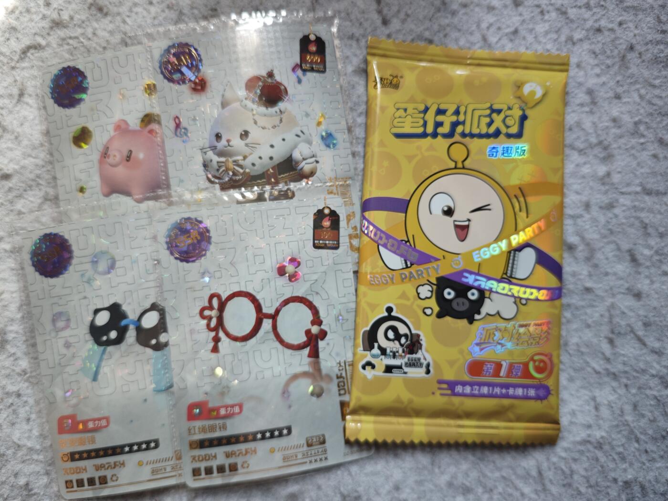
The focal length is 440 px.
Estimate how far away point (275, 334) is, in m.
0.145
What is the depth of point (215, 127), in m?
0.147
